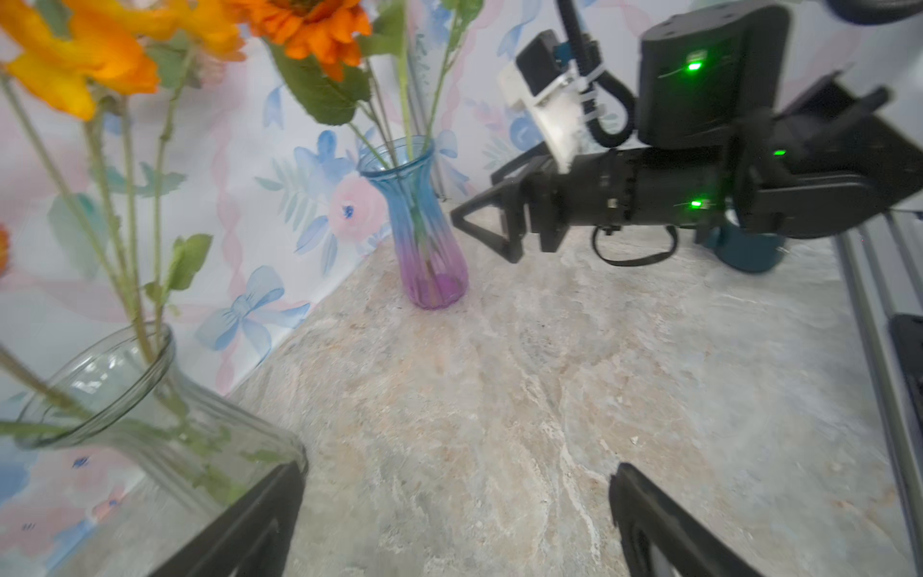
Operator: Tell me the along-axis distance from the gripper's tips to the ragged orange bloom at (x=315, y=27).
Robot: 16.3cm
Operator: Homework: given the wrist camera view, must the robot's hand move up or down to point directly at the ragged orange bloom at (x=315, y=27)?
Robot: Up
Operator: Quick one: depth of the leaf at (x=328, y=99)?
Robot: 26.1cm
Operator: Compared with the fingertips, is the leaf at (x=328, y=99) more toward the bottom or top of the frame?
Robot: Top
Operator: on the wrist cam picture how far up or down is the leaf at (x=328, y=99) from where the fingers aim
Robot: 10.2cm up
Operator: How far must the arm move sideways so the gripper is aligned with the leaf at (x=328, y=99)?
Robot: 10.2cm left
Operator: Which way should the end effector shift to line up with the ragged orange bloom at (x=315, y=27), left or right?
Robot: Left
